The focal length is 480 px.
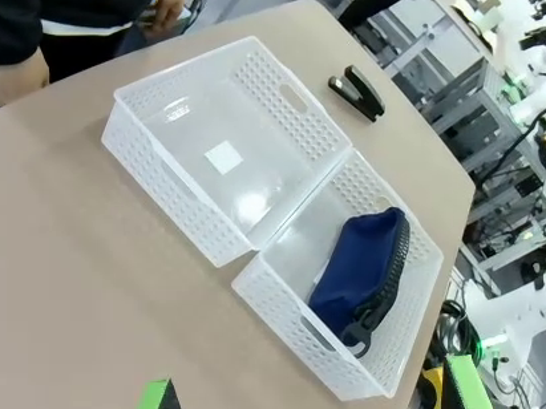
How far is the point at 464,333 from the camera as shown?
0.96 meters

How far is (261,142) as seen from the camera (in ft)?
2.20

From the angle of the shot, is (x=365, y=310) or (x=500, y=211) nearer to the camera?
(x=365, y=310)

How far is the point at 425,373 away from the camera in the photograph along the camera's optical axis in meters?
0.82

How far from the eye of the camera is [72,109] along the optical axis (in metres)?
0.50

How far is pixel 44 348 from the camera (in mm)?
361

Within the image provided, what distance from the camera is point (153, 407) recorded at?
4.60 inches

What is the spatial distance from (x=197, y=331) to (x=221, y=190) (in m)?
0.18

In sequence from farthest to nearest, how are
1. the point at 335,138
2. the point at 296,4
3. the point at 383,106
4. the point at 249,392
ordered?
the point at 296,4 → the point at 383,106 → the point at 335,138 → the point at 249,392

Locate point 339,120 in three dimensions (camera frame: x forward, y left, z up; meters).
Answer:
(0.844, -0.118, 0.151)

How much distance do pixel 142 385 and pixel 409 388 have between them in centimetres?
38.2

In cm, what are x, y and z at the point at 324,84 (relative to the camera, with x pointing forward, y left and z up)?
(88.0, -9.7, 22.5)

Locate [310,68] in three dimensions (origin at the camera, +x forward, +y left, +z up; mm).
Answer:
(877, -70, 255)

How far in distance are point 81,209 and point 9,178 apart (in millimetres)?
79

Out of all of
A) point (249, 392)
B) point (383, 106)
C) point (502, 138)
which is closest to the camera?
point (249, 392)

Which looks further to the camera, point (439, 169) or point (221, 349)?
point (439, 169)

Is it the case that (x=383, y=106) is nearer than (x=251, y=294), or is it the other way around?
(x=251, y=294)

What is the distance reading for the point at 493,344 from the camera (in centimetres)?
94.2

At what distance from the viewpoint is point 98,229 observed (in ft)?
1.48

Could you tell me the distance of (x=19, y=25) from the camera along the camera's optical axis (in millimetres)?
461

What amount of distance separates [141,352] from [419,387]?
605 mm

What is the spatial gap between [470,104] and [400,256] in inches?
80.29

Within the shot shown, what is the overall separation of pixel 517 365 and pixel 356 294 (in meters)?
0.69
